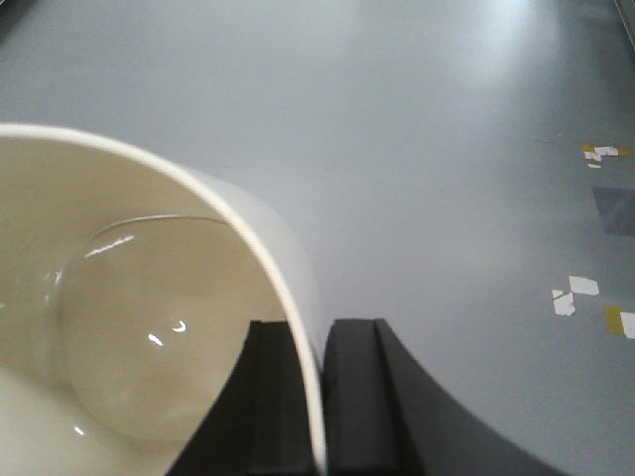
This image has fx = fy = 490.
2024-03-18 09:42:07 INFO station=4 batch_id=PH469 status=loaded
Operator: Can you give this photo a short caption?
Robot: Gripper's view over a smooth grey surface
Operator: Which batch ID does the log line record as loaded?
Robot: The log line records batch ID PH469.
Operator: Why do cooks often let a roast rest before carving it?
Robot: So it keeps more of its juices
Operator: Range to the white bin seen at [129, 297] (metres)?
Robot: Around 0.178 m.
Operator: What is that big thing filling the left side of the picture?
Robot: It is a smooth, cream-coloured, rounded object that looks like an open cup or bowl.
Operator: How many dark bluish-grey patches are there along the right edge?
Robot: Just one
